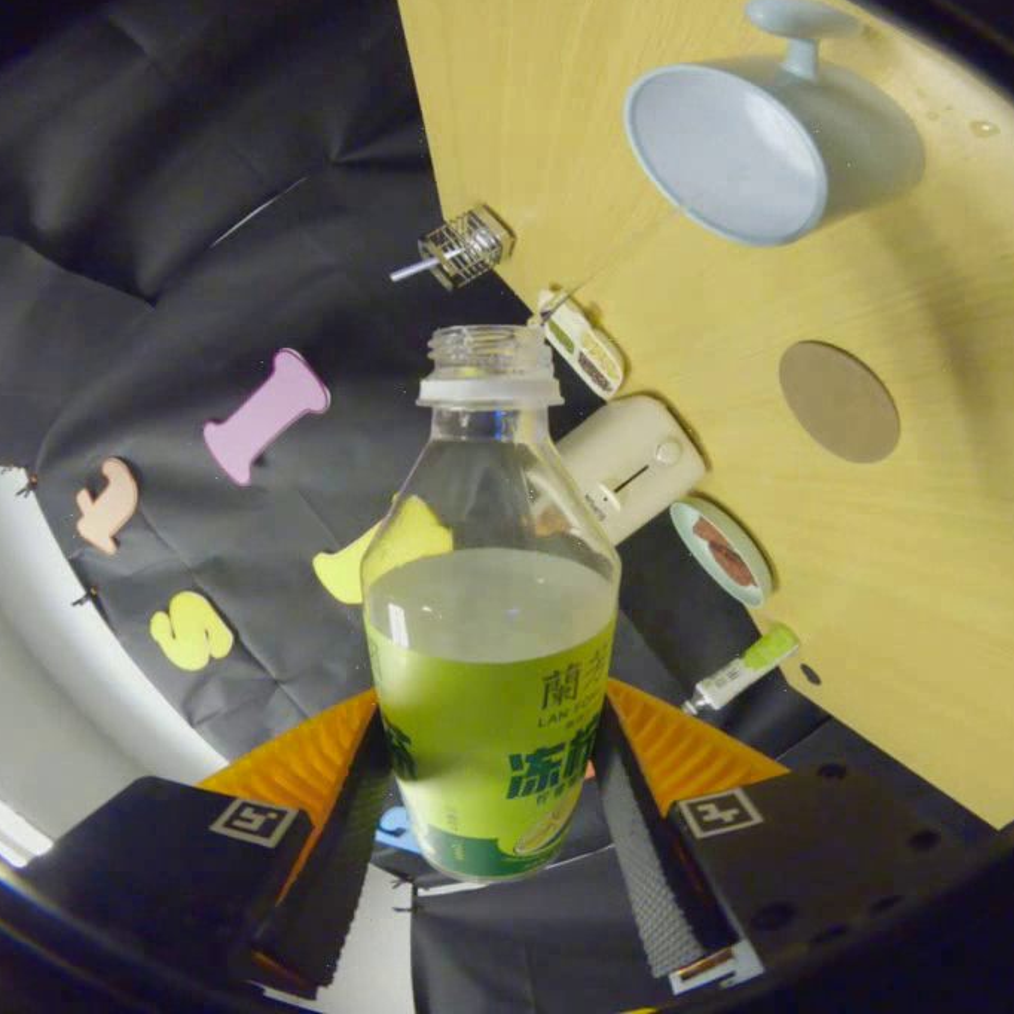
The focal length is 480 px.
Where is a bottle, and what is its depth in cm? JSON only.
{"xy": [488, 565], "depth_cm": 9.2}
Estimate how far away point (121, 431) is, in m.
0.817
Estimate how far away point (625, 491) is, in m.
0.492
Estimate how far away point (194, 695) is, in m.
0.914
